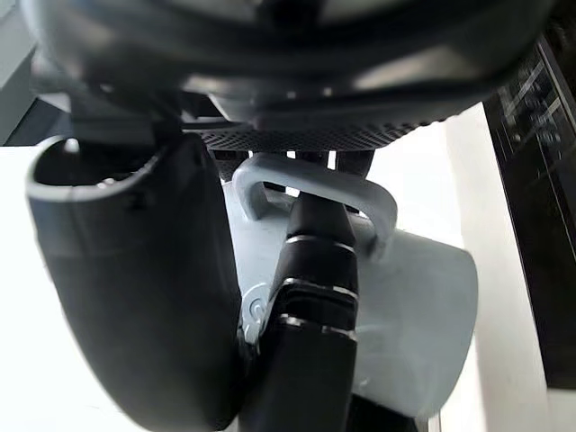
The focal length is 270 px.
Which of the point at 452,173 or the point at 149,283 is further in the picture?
the point at 452,173

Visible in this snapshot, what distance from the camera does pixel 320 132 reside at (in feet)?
0.224

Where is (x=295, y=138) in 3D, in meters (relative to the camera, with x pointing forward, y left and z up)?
(0.073, -0.001, 0.022)

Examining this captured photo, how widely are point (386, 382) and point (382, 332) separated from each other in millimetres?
16

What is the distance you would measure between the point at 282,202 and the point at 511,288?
0.179m

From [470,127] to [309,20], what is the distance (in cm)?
26.5

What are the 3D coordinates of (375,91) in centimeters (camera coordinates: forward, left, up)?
(5.1, -1.6, 2.4)

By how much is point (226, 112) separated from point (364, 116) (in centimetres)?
2.9

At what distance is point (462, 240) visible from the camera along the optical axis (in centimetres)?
20.4

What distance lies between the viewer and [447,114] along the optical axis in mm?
61

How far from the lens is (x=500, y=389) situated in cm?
16.0

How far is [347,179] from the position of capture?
86mm

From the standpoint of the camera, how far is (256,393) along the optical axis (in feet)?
0.205

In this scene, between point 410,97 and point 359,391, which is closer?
point 410,97

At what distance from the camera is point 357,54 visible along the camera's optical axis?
0.145 feet

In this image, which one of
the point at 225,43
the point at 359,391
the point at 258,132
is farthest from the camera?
the point at 359,391

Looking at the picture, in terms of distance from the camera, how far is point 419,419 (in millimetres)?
89

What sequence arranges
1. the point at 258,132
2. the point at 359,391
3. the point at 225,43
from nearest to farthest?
1. the point at 225,43
2. the point at 258,132
3. the point at 359,391

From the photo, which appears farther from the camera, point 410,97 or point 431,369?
point 431,369

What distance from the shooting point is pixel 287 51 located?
0.043 m

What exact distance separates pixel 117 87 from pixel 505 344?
0.749 ft

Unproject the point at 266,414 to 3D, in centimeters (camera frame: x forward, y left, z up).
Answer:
(6.0, 0.5, -4.3)
